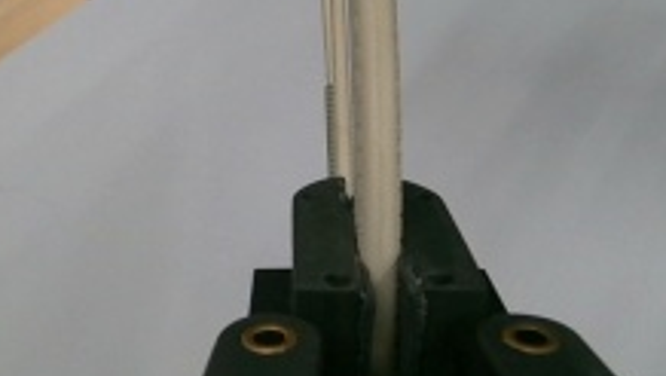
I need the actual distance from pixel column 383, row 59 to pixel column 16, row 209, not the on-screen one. About 35.5cm.
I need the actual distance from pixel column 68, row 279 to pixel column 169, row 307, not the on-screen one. About 6.0cm.
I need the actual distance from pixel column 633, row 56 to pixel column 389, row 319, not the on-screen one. About 43.5cm.
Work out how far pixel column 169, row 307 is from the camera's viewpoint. About 34.3cm.
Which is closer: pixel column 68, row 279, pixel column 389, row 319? Pixel column 389, row 319.
